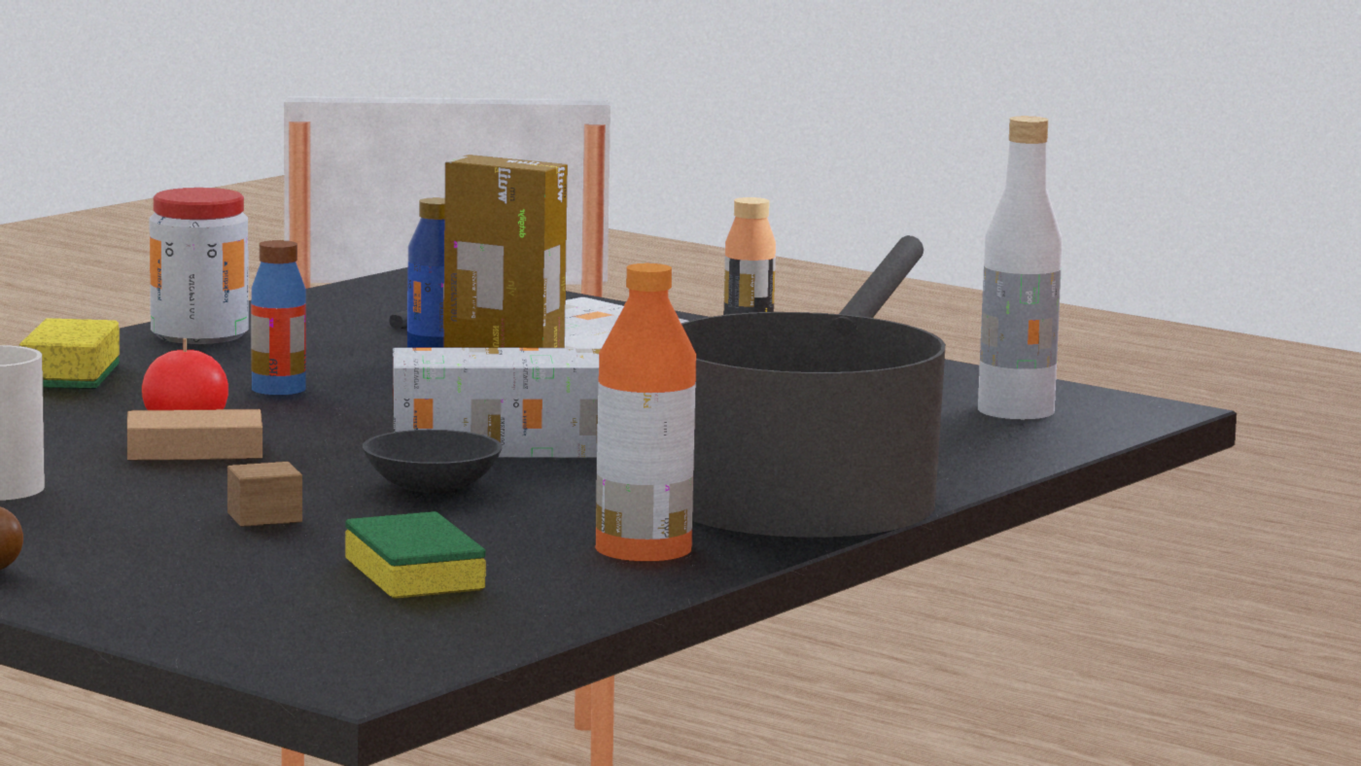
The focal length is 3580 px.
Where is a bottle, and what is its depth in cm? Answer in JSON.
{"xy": [1022, 285], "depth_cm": 275.5}
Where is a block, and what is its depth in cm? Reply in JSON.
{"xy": [264, 494], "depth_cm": 242.5}
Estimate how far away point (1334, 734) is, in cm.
485.4
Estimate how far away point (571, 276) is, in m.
4.670
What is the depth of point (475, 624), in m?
2.217
